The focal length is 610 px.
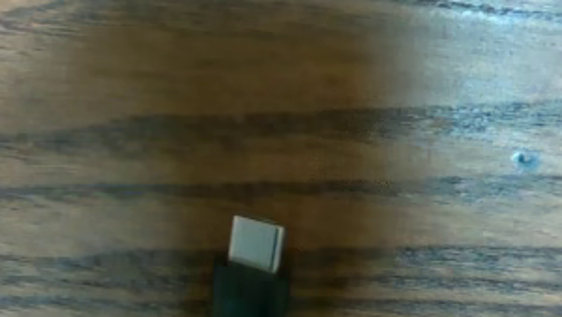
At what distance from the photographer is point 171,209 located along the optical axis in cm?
9.5

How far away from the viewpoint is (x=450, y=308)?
9.3cm

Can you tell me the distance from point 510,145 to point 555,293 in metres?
0.024

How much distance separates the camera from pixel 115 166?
0.095 metres

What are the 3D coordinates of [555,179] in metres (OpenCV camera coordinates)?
(0.040, 0.003, 0.090)

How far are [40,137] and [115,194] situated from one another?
15mm

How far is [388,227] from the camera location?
93mm

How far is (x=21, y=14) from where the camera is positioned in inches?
3.66

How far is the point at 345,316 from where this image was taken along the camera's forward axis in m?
0.095

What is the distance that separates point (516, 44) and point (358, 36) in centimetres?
2.2

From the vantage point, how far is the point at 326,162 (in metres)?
0.092

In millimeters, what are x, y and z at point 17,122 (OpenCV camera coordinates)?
(-41, -6, 95)

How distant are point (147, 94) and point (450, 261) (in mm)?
53

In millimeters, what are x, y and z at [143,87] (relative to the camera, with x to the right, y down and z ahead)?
(-21, -11, 93)

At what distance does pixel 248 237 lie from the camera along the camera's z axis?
9.4 centimetres

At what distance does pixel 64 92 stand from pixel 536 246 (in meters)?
0.076

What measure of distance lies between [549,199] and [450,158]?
0.016m

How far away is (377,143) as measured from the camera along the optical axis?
9.1cm
